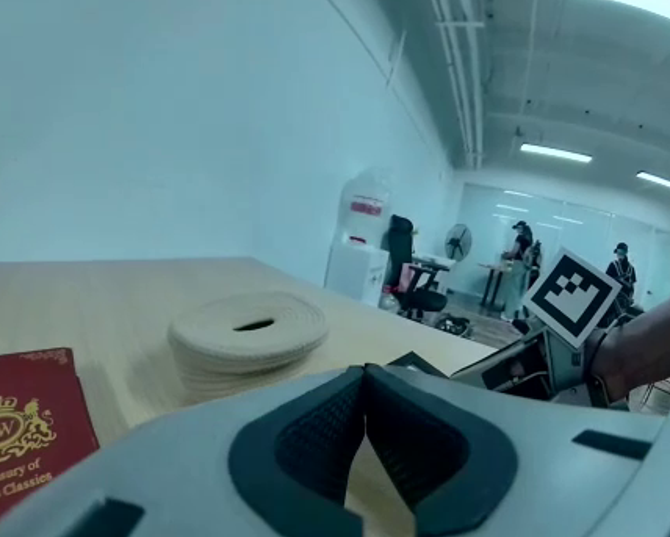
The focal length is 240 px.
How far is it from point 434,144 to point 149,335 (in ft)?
12.077

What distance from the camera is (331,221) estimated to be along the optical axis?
1.453m

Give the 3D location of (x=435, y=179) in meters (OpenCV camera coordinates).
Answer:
(1.626, -1.443, 3.451)

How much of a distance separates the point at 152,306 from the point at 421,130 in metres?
2.951

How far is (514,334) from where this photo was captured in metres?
2.651

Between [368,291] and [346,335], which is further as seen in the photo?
[368,291]

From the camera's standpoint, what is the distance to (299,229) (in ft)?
4.076

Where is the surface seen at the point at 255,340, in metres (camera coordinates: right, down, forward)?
(-0.087, 0.079, 0.252)

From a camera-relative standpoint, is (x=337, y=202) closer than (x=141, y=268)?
No

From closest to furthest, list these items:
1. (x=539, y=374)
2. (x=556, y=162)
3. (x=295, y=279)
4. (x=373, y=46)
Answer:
(x=539, y=374) < (x=295, y=279) < (x=373, y=46) < (x=556, y=162)

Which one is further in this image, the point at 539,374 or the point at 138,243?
the point at 138,243

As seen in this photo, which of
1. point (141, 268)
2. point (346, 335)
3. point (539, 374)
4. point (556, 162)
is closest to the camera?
point (539, 374)

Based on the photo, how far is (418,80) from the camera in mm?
1976

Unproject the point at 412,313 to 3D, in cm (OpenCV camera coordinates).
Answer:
(76.7, 46.2, 227.0)

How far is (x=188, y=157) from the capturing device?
2.234ft

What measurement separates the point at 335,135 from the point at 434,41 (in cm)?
219.7

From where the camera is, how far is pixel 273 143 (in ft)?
3.065

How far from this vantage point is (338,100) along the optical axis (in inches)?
45.97

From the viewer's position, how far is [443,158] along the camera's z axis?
3625mm

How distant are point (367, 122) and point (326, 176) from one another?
586 mm

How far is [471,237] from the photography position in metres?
4.383

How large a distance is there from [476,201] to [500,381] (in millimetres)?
5176

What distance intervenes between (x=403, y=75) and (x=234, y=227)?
2.007 m
